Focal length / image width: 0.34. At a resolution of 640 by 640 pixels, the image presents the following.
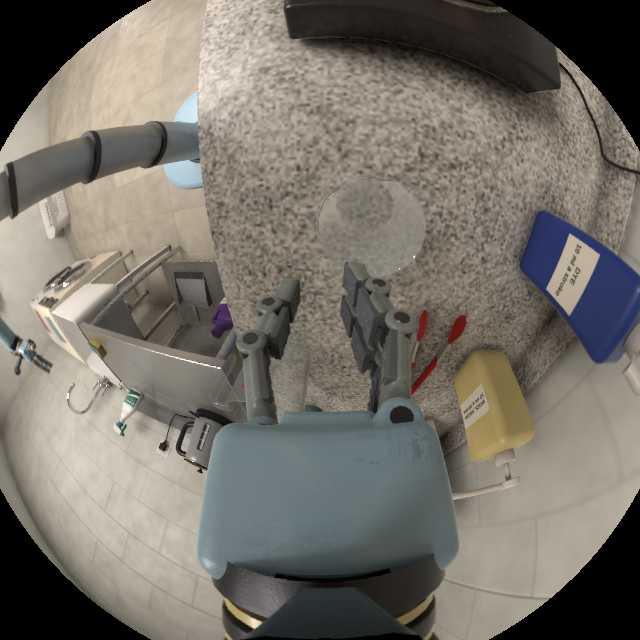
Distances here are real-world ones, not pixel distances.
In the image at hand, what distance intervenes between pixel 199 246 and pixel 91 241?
1546 mm

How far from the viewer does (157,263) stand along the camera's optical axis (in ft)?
3.37

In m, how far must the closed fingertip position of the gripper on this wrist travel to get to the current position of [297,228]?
0.14

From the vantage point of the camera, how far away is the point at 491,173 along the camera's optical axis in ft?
0.51

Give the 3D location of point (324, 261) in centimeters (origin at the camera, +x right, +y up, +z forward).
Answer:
(0.6, 7.4, 27.0)

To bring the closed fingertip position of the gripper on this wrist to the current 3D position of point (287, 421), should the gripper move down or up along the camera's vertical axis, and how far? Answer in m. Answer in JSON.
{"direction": "down", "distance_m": 0.045}

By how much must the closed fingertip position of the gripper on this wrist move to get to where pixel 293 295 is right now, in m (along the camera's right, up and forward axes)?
(-0.017, -0.001, -0.014)

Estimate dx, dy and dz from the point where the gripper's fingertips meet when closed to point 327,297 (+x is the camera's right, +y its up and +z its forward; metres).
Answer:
(0.010, 0.016, 0.161)

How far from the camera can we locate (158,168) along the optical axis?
850mm

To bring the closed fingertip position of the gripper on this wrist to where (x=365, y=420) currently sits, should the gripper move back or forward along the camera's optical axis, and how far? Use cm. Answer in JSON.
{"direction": "back", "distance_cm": 8.6}

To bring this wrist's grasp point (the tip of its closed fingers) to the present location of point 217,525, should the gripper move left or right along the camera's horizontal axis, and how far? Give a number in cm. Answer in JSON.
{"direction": "left", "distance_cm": 2.4}

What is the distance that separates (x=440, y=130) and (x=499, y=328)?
0.32 meters

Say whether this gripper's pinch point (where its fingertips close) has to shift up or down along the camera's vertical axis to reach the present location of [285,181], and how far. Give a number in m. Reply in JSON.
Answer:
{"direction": "up", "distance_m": 0.139}

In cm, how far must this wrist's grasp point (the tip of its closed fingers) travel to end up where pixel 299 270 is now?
15.0

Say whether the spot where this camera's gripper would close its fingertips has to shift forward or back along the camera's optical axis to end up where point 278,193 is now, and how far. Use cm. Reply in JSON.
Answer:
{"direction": "forward", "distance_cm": 7.3}

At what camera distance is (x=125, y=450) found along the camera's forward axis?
67.5 cm

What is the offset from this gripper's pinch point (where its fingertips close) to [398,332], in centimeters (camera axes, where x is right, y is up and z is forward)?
(3.2, -2.1, -5.8)

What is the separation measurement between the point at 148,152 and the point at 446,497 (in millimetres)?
793

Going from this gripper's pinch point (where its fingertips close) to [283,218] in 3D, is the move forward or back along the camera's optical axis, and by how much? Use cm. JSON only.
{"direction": "forward", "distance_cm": 9.4}

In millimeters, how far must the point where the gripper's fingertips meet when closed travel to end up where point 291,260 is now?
149
